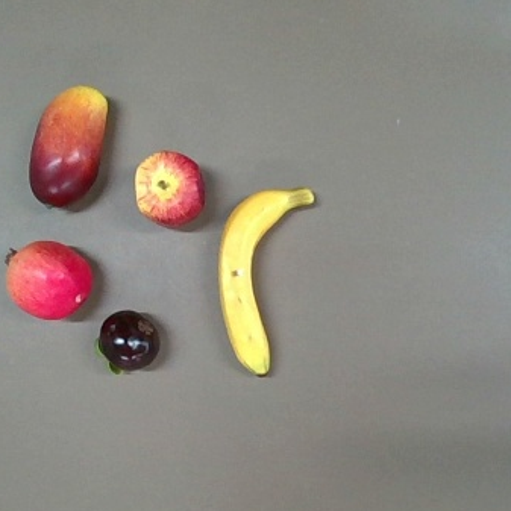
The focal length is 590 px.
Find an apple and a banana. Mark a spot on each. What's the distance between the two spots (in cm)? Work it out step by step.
Apple: at (170, 188), depth: about 54.7 cm
Banana: at (246, 278), depth: about 57.9 cm
Gap across the image: about 10.6 cm
Depth gap = 57.9 - 54.7 = 3.2 cm
Distance = sqrt(gap across the image^2 + depth gap^2) = sqrt(10.6^2 + 3.2^2) = 11.1 cm
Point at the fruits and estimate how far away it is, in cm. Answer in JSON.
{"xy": [129, 340], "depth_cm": 57.4}
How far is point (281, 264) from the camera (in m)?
0.611
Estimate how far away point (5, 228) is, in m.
0.620
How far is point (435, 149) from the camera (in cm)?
59.5
